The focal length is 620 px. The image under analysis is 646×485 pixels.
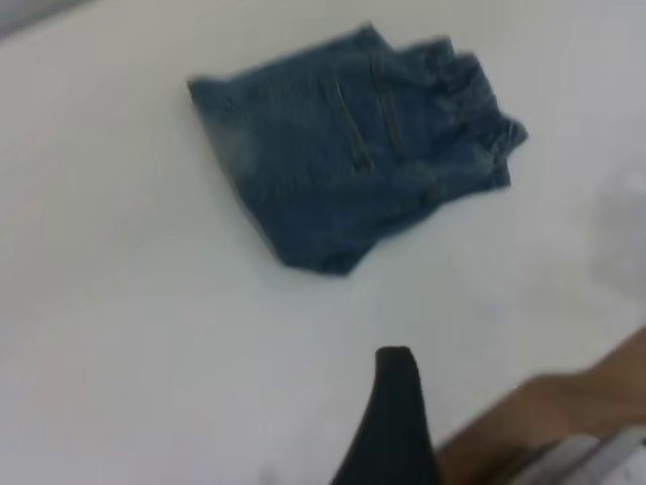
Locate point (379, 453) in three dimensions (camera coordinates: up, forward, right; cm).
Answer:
(-2.9, 8.8, 0.7)

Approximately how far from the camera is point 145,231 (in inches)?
21.55

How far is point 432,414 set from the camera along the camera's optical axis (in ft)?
1.686

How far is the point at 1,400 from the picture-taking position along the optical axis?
47.8 cm

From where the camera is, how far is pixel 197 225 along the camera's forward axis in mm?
557

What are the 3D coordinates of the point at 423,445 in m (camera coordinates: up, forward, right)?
(-0.029, 0.091, 0.014)

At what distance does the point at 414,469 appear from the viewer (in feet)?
0.275

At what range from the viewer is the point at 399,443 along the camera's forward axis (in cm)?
9.0

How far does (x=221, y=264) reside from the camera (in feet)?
1.799

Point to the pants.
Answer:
(343,162)

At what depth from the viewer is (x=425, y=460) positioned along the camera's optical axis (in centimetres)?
8.7
